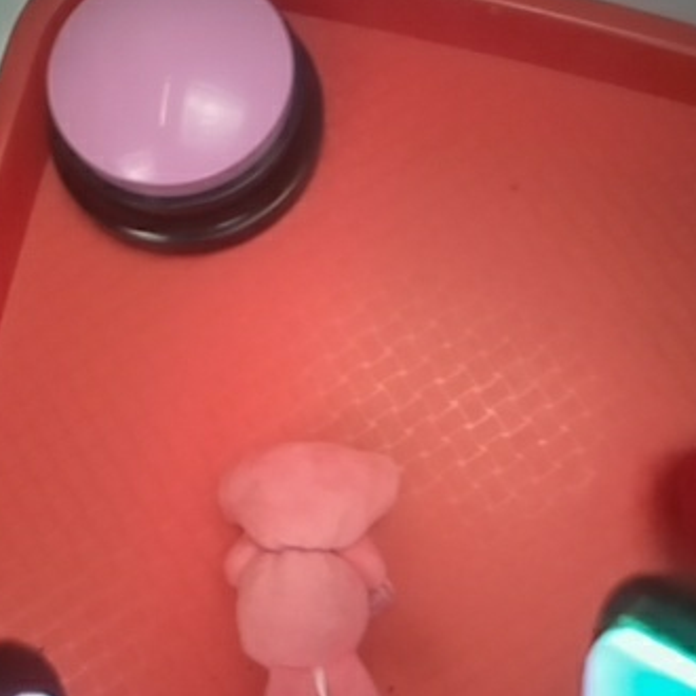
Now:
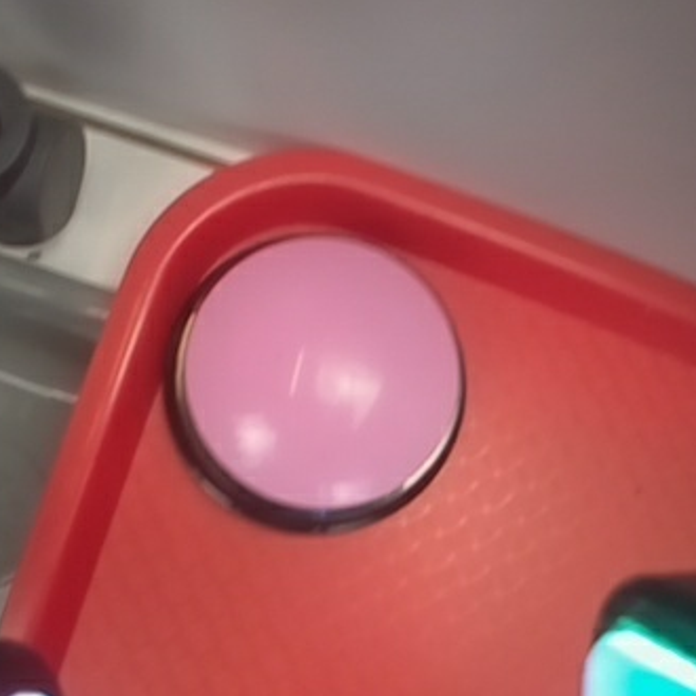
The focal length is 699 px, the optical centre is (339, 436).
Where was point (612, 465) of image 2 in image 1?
[484, 166]
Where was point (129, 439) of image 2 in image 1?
[25, 188]
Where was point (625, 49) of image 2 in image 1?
out of view
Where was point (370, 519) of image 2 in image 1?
[232, 208]
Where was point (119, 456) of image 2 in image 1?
[16, 201]
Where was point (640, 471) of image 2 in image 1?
[512, 169]
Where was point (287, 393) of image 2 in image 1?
[135, 89]
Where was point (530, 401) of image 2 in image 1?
[395, 118]
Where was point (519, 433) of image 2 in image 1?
[387, 147]
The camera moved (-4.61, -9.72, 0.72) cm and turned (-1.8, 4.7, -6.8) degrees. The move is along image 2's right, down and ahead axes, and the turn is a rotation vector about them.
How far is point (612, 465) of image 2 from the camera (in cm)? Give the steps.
Match in image 1: (484, 166)
Lens distortion: small
With the camera's turn undone = (484, 166) rotated by (1.8, -4.7, 6.8) degrees = (459, 161)
Disparity in y = 161 − 465 = -304 px
Pixels from centre = 161 − 436 = -275 px
Depth = (focal length × move down − pixels from centre × move ahead) / disparity = (699 × (-9.72) − (-275) × 0.72) / (-304) = (-6794.28 − (-198)) / (-304) = -6596.28 / (-304) = 21.7 cm
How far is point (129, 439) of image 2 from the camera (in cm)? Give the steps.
Match in image 1: (25, 188)
Lens distortion: too large to triangulate
Depth ≈ 19.5 cm
